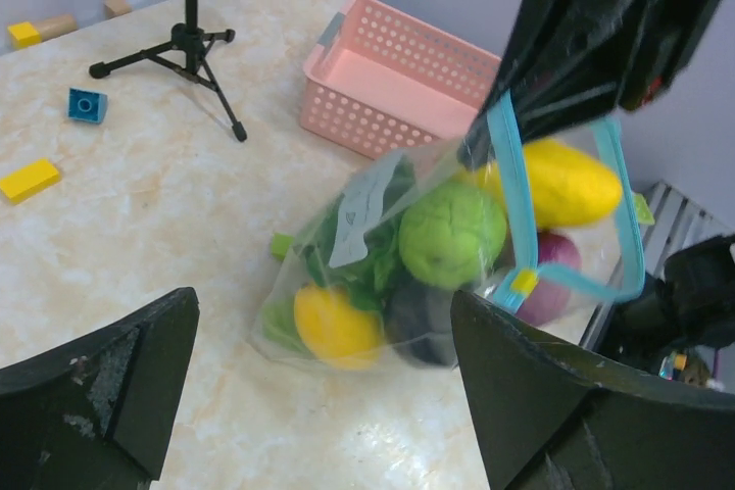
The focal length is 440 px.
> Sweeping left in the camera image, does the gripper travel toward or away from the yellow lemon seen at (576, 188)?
away from
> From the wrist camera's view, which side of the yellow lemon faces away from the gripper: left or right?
right
